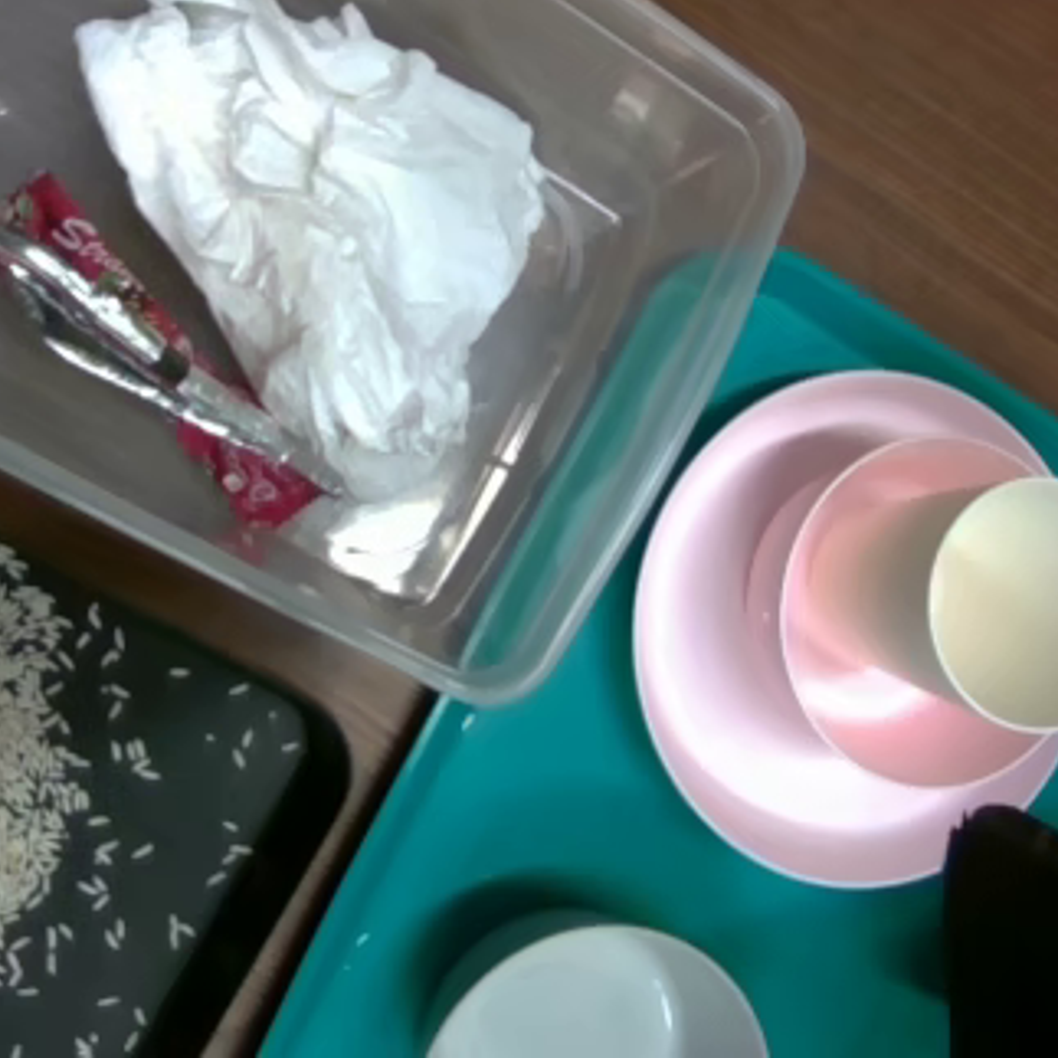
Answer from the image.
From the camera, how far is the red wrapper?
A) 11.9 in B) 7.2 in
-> A)
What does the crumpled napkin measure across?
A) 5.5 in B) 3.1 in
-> A)
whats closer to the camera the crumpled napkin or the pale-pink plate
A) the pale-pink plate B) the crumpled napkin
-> B)
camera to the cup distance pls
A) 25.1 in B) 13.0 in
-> B)
